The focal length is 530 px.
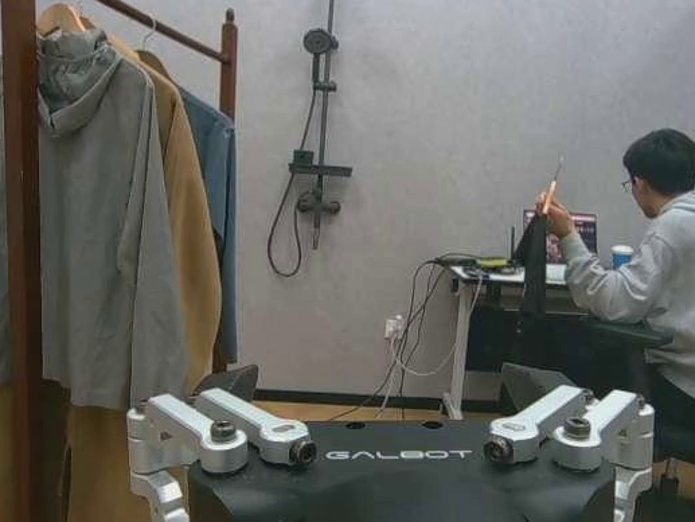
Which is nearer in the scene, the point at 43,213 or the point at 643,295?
the point at 43,213

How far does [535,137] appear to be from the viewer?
237.2 centimetres

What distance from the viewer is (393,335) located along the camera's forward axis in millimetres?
2474

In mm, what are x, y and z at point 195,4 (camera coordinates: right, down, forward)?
(-656, -1107, 2268)

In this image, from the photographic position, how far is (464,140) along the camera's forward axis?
2.368 metres

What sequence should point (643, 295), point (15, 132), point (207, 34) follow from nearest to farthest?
point (15, 132)
point (643, 295)
point (207, 34)

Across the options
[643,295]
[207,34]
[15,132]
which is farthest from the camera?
[207,34]

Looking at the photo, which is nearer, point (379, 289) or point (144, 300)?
point (144, 300)

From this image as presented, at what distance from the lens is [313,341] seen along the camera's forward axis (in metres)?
2.485

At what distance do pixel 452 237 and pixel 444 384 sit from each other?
695mm

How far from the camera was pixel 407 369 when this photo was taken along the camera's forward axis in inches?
98.24

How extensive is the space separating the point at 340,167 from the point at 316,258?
439 mm

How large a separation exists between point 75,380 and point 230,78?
0.994 metres

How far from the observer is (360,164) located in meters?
2.376

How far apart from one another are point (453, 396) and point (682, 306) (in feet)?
3.696

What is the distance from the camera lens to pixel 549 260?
2.222m

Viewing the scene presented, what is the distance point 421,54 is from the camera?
2314 millimetres

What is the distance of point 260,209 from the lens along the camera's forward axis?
239.4cm

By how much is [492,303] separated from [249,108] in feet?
4.369

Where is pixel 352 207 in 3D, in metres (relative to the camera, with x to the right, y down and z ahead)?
(0.025, -0.240, 2.402)

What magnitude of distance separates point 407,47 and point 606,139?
99.5 centimetres

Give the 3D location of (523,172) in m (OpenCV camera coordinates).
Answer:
(0.802, -0.401, 2.393)

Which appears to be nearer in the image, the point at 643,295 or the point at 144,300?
the point at 144,300
